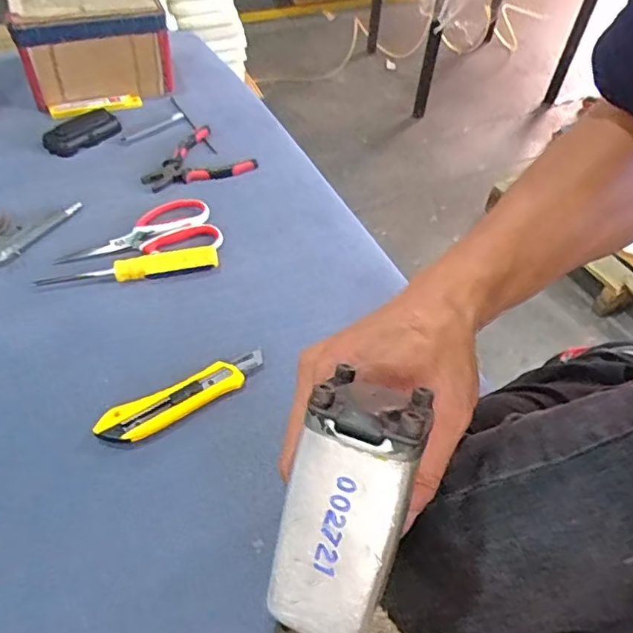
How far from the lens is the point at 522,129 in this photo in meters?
2.319

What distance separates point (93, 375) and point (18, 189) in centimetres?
32.6

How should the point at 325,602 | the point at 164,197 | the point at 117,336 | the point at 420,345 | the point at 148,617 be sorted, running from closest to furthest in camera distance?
1. the point at 325,602
2. the point at 420,345
3. the point at 148,617
4. the point at 117,336
5. the point at 164,197

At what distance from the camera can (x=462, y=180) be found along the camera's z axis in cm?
205.2

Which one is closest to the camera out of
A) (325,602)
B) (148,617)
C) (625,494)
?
(325,602)

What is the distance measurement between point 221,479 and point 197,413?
6.8cm

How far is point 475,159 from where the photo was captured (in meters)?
2.153

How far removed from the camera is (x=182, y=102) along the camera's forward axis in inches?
35.04

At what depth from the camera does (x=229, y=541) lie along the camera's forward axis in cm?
44.8

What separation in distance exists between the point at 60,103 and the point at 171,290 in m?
0.432

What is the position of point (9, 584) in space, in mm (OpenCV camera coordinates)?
(-234, 204, 416)

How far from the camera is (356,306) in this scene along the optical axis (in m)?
0.638

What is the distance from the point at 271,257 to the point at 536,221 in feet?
1.321

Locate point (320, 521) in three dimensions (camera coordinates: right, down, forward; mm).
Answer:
(1, 71, 192)

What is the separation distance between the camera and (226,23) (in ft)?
6.557

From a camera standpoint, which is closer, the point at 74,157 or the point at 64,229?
the point at 64,229

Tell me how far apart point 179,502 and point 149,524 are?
28 millimetres

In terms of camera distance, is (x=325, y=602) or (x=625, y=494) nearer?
(x=325, y=602)

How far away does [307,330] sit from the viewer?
0.605 meters

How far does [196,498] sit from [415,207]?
1644 mm

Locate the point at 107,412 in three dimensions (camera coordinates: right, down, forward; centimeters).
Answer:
(-18.9, 8.7, 49.6)

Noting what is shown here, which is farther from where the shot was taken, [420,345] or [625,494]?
[625,494]

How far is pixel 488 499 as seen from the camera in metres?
0.349
